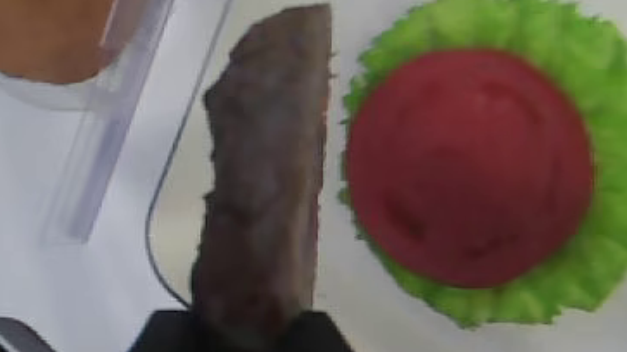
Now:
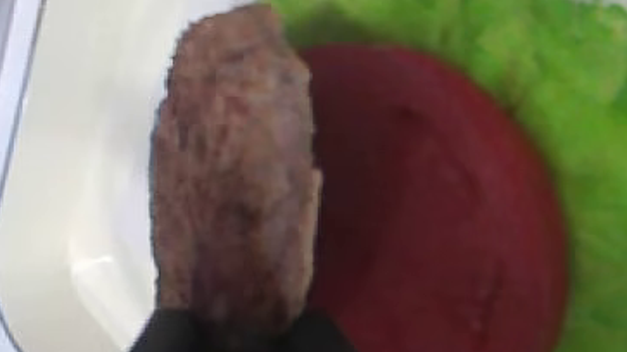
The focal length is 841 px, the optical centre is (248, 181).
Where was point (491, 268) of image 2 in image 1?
[547, 164]
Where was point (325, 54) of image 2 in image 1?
[438, 56]
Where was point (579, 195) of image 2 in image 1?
[593, 121]
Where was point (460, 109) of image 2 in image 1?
[525, 79]
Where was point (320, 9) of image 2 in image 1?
[429, 33]
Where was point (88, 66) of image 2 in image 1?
hidden
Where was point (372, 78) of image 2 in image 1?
[469, 67]
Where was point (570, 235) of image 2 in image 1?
[589, 144]
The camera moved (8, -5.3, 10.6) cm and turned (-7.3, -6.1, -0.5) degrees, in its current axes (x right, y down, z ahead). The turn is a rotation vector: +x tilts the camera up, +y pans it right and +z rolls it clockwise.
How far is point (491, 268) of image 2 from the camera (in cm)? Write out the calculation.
Match in image 1: (547, 164)
Lens distortion: small
Corrected for the turn = (547, 164) rotated by (7.3, 6.1, 0.5) degrees = (657, 56)
Disparity in y = 56 - 268 = -212 px
Pixels from centre = 56 - 181 = -125 px
Depth = (focal length × move down - pixels from centre × move ahead) / disparity = (841 × (-5.3) - (-125) × 10.6) / (-212) = (-4457.3 - (-1325)) / (-212) = -3132.3 / (-212) = 14.8 cm
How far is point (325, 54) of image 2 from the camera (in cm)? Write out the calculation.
Match in image 1: (438, 56)
Lens distortion: small
Corrected for the turn = (438, 56) rotated by (7.3, 6.1, 0.5) degrees = (543, -60)
Disparity in x = 543 - 325 = 218 px
Pixels from centre = 543 - 248 = 295 px
Depth = (focal length × move right - pixels from centre × move ahead) / disparity = (841 × 8 - 295 × 10.6) / 218 = (6728 - 3127) / 218 = 3601 / 218 = 16.5 cm
